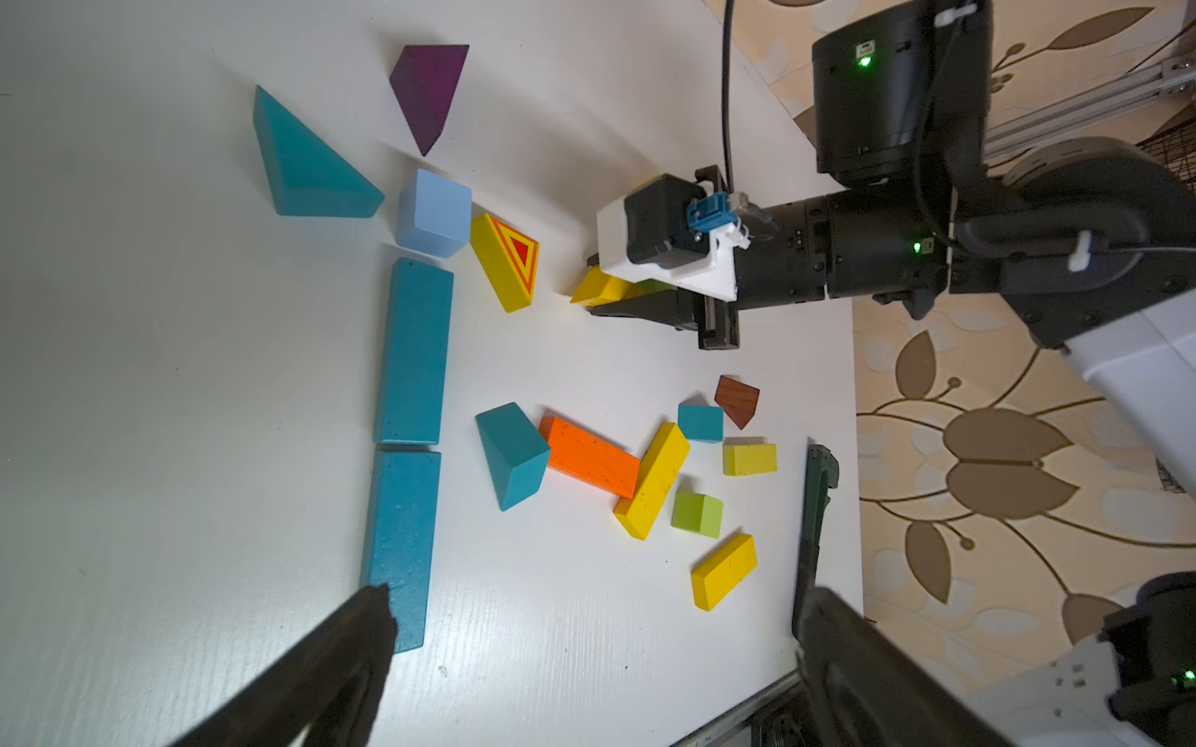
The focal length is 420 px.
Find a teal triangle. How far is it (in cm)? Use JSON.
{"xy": [304, 169], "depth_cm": 17.8}
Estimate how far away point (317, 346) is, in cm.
19.9
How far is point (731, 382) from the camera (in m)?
0.429
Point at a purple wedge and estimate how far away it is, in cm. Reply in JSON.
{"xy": [427, 91], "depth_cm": 21.8}
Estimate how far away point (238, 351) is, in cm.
18.0
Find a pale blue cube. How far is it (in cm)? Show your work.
Location: (433, 209)
Opposite edges: (398, 209), (470, 218)
Span in the image = √((470 - 398)² + (218 - 209)²) = 73 px
True span ≈ 3.7 cm
Depth = focal length · true span / span in the image = 420 · 3.7 / 73 = 21.3 cm
